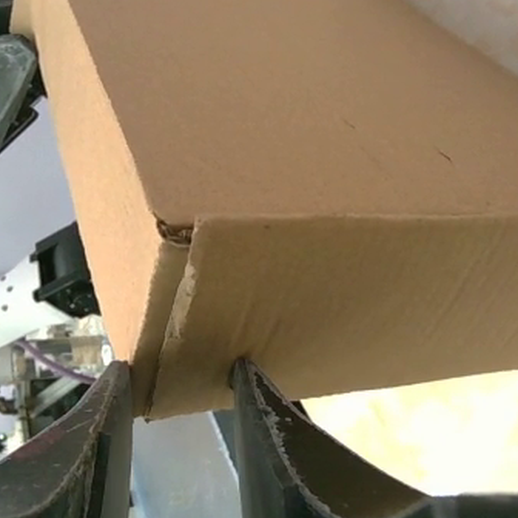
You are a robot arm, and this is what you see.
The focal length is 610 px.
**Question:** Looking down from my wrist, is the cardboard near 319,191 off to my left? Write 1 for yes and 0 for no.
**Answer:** 0

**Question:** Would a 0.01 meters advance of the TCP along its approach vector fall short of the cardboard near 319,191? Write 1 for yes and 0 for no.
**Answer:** 1

